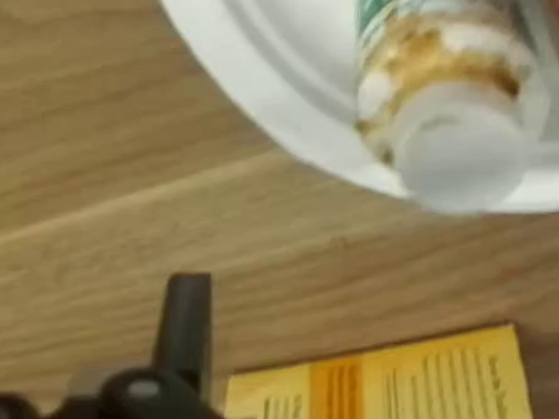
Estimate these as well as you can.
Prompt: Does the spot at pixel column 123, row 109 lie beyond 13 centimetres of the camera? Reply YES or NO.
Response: YES

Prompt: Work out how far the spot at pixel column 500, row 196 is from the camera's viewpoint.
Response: approximately 18.8 centimetres

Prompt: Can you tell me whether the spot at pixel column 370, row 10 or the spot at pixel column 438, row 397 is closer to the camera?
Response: the spot at pixel column 370, row 10

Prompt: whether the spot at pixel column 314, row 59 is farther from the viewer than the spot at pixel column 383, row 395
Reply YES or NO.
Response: NO

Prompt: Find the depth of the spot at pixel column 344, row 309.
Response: approximately 34.0 centimetres

